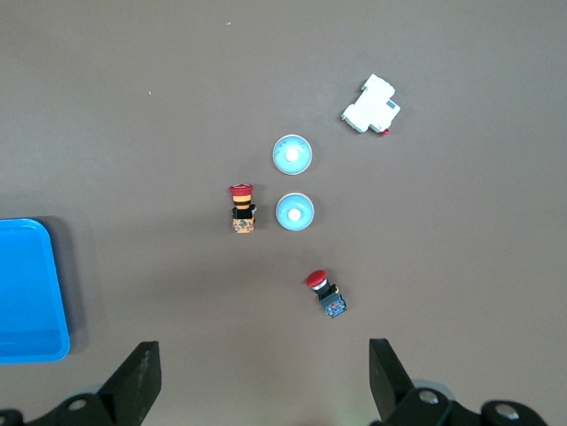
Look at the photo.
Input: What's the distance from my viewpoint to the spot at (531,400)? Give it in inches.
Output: 25 in
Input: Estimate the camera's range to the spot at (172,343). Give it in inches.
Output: 26 in
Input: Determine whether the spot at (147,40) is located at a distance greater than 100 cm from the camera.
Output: no
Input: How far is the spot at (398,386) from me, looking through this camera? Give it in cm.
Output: 11 cm
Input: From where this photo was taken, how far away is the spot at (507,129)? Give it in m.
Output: 0.56 m
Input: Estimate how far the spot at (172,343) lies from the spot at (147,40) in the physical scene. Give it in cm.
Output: 52 cm
